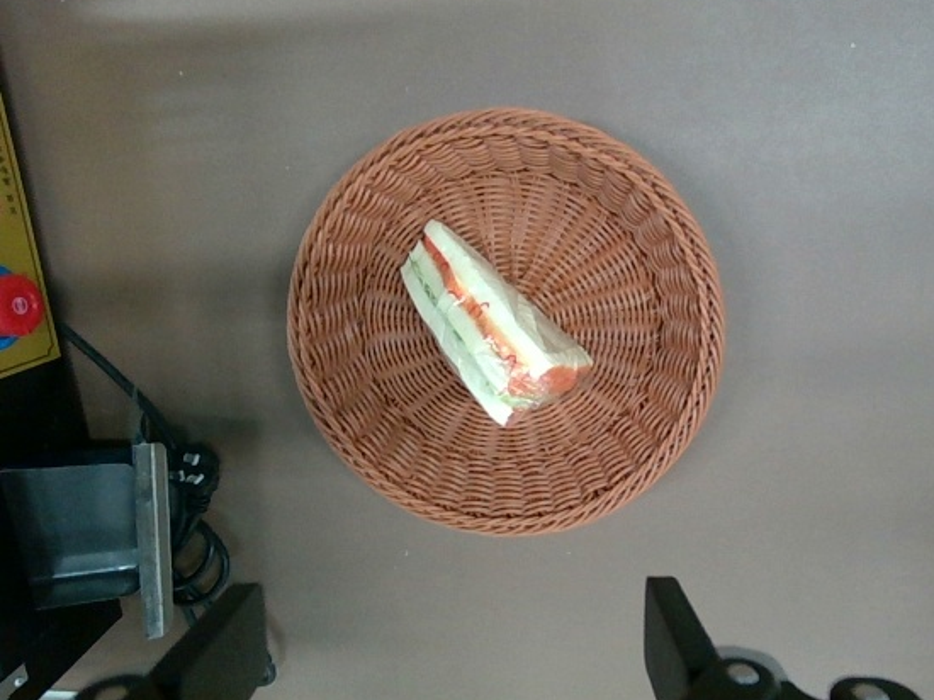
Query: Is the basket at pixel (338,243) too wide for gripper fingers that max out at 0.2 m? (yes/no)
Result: Yes.
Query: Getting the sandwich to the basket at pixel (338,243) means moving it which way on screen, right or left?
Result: left
